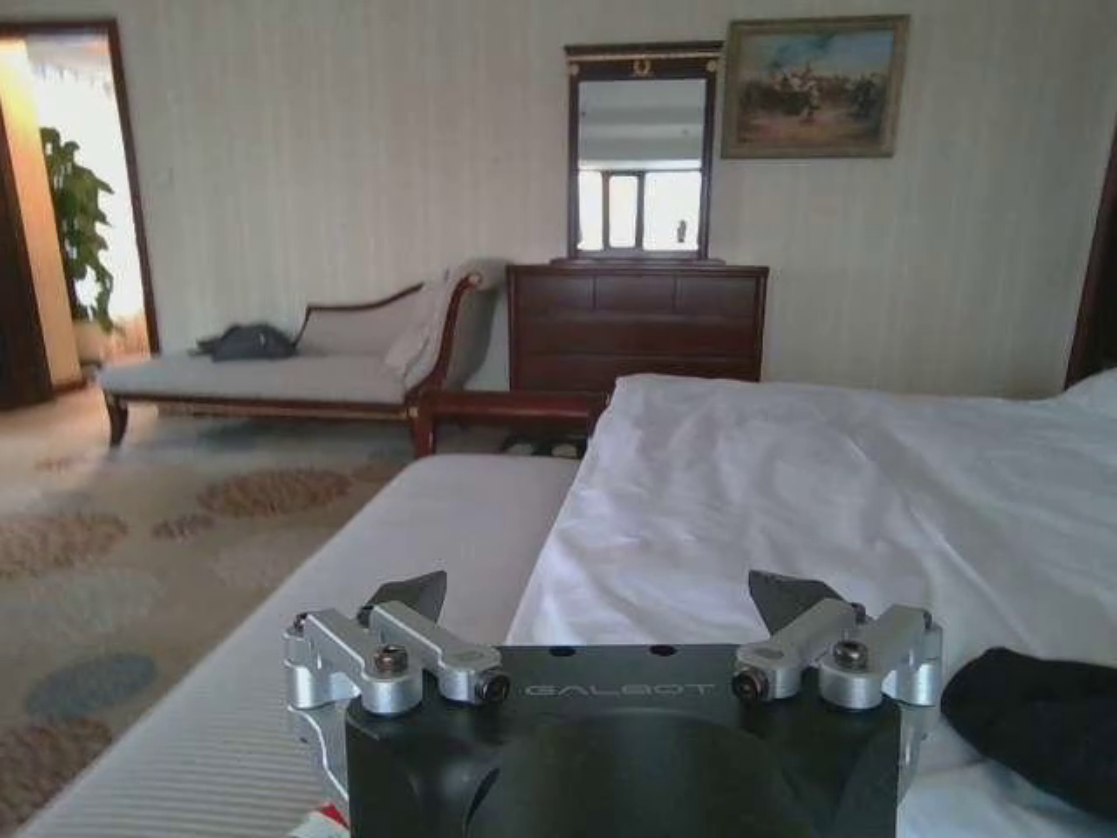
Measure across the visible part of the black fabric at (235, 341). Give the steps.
Real size ≈ 51.1 cm
Opposite edges: (197, 343), (290, 340)
Apparent size = sqrt((290 - 197)^2 + (343 - 340)^2) = 93 px
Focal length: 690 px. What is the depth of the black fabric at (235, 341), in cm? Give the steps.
Distance = focal length * real size / apparent size = 690 * 51.1 / 93 = 379.1 cm
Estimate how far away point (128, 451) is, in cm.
316.5
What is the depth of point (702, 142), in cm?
325.4
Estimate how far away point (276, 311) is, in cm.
373.2
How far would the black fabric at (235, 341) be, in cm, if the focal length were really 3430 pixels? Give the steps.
Distance = focal length * real size / apparent size = 3430 * 51.1 / 93 = 1884.7 cm
